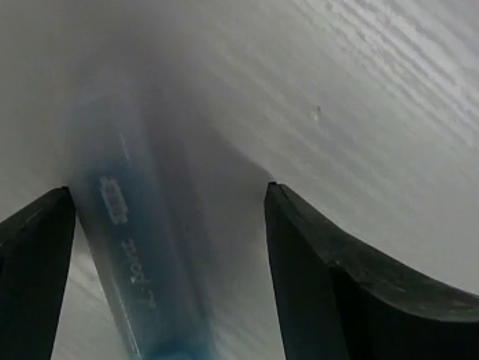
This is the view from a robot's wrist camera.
Operator: Sideways adjustment for the blue highlighter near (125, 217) (centimeters)?
Robot: left 1.2 centimetres
